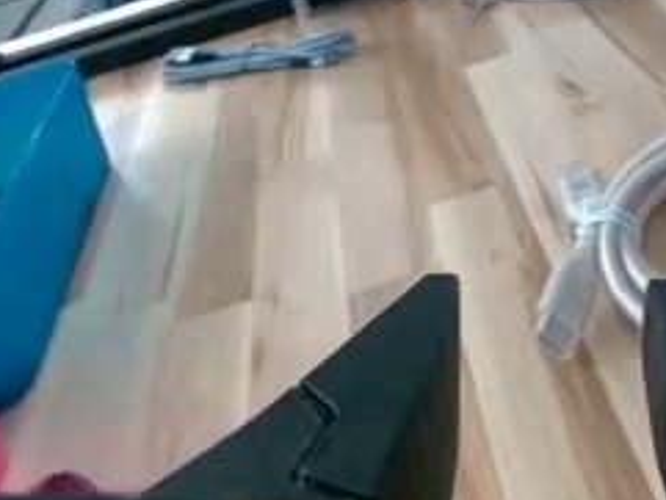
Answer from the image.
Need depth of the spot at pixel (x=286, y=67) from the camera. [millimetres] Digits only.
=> 647
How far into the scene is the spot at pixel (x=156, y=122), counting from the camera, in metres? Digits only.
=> 0.643
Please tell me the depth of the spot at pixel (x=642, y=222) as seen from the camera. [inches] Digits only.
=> 14.2
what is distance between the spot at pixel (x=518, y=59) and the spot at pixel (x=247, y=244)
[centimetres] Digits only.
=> 20.7
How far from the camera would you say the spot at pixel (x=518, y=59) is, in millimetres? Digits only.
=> 540
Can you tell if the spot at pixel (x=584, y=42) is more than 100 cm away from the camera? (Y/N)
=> N
